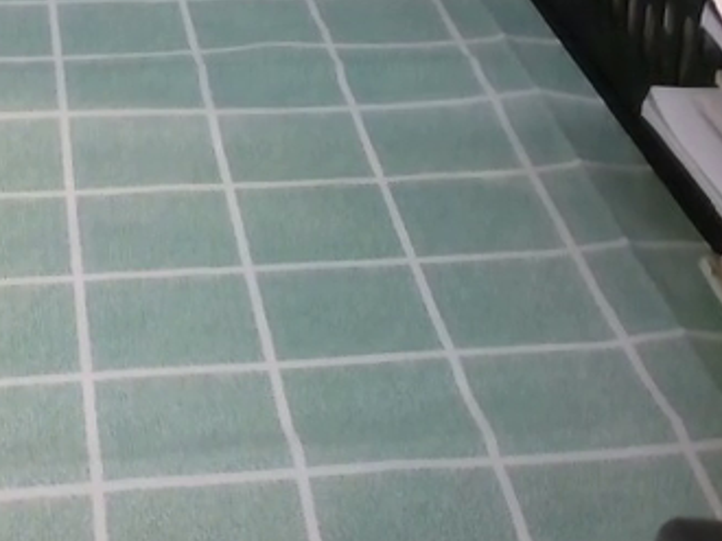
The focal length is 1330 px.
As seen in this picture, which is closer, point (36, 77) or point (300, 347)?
point (300, 347)

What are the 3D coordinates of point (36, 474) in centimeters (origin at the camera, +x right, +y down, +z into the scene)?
(-7.9, 4.9, 31.8)

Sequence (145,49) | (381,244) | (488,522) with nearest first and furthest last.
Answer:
(488,522) < (381,244) < (145,49)

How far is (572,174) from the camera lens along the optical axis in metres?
0.442

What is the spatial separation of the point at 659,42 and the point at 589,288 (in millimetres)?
94

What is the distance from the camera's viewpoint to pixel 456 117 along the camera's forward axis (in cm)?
46.2

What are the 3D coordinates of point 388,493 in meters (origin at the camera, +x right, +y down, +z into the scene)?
(0.007, 0.055, 0.326)

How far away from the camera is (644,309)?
39.2cm

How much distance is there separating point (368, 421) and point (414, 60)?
18.5cm

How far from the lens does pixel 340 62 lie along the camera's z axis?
48.1cm

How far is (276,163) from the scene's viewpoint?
1.413 ft

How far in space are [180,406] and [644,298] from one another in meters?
0.142

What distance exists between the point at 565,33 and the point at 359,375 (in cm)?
20.1

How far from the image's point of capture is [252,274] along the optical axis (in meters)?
0.386

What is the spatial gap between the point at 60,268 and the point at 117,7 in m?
0.152

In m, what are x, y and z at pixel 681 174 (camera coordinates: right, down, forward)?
(0.101, -0.031, 0.435)

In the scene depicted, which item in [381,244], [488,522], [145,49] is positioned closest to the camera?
[488,522]

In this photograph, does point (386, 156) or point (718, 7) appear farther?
point (386, 156)

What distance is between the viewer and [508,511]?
1.070ft

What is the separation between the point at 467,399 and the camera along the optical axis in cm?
35.5

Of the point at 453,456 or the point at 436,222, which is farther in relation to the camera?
the point at 436,222

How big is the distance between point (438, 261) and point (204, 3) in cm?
16.6

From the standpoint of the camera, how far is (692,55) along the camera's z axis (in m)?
0.426
